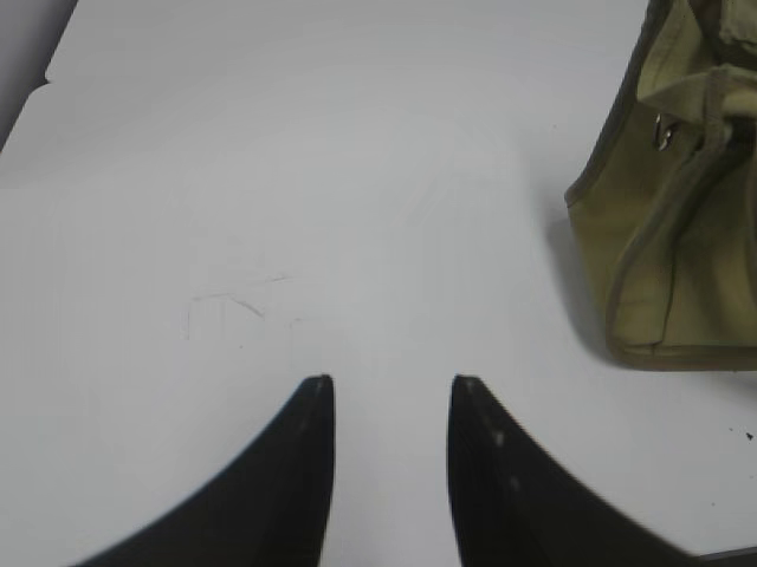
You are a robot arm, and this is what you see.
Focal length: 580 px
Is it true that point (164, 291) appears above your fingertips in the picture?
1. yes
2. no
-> 1.
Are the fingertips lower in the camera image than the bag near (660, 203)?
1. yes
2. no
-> 1.
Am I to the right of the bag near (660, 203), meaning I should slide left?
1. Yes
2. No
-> 2.
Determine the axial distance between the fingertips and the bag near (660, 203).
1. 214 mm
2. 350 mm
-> 1.
